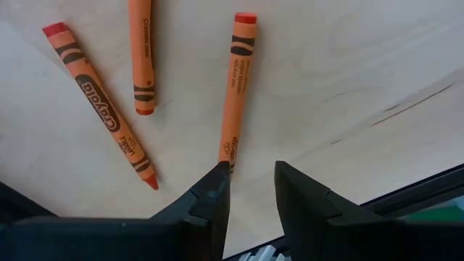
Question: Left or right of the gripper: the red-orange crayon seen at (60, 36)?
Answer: left

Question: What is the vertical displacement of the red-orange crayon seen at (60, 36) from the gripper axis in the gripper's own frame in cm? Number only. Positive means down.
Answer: -6.0

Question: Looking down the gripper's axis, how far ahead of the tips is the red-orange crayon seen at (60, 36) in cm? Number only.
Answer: 0.6

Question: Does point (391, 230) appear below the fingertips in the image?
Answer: yes

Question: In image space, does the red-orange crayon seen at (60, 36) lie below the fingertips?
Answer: no

